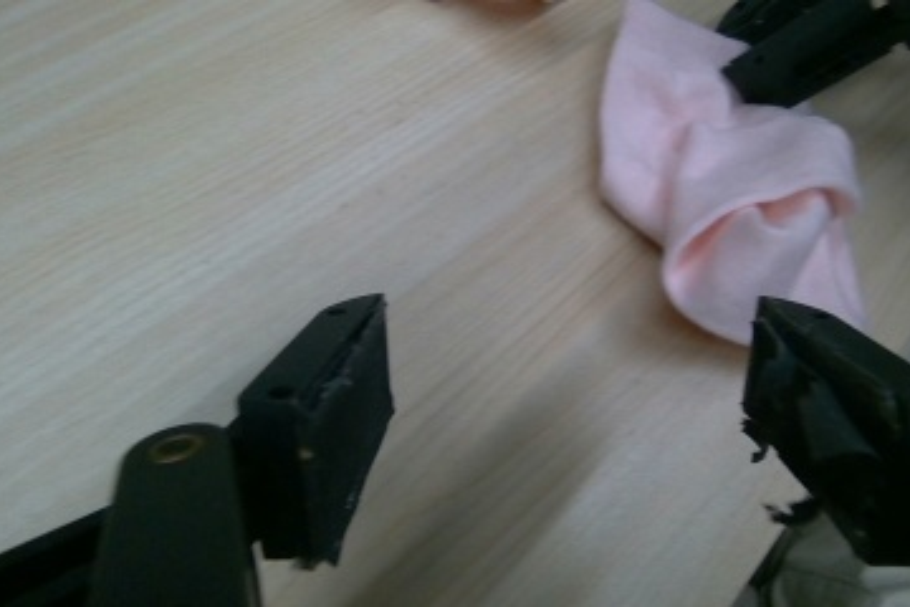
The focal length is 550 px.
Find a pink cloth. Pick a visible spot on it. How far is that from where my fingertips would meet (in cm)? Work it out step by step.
Where the fingertips would meet: at (567, 340), depth ≈ 11.4 cm
Pink cloth: at (726, 170), depth ≈ 14.4 cm
Ahead = object depth − fingertip depth = 14.4 − 11.4 = 3.0 cm
Right of the fingertips ≈ 4.4 cm
Down from the fingertips ≈ -4.2 cm
Distance = √(ahead² + right² + down²) = √(3.0² + 4.4² + (-4.2)²) = 6.8 cm
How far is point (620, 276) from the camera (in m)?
0.150
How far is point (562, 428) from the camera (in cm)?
13.2
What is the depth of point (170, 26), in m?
0.142
